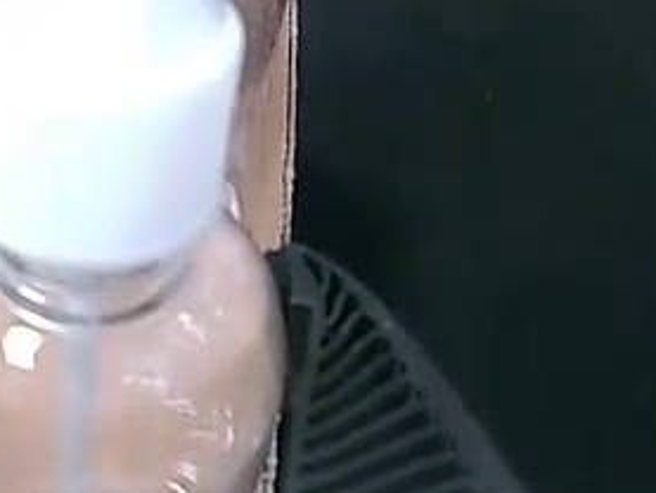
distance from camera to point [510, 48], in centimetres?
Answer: Roughly 31.2 cm
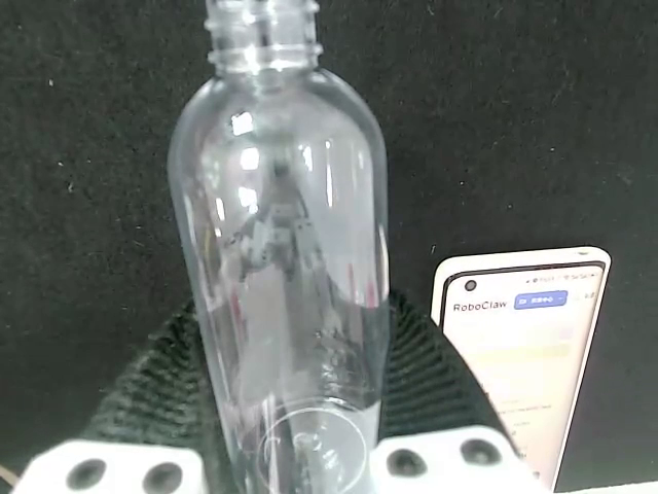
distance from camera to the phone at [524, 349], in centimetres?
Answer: Roughly 20.1 cm
